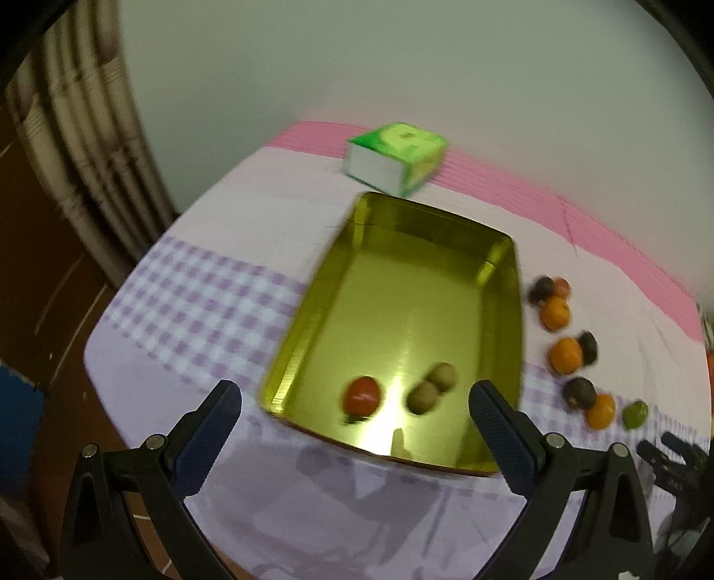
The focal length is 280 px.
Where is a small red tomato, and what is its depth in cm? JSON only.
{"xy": [360, 401], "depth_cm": 18.4}
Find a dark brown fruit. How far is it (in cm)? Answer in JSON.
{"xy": [586, 341], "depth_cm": 21.8}
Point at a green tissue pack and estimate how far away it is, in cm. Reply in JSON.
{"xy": [392, 158], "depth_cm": 30.4}
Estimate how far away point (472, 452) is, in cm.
18.7
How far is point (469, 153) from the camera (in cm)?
43.7
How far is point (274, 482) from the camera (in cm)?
16.8
